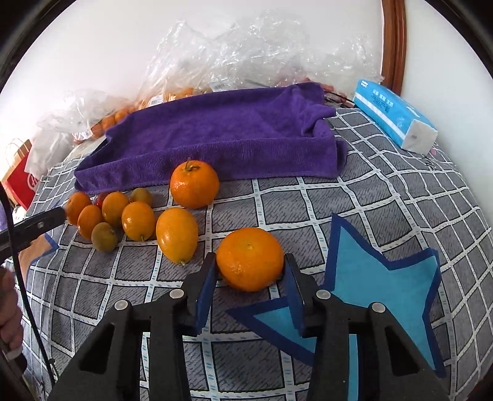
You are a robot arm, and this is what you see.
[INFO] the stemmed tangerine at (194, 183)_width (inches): 1.6
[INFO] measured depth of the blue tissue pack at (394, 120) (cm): 19.3
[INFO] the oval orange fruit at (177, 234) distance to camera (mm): 119
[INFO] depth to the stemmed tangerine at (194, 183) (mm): 142
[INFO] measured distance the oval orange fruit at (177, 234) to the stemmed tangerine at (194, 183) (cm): 4.4
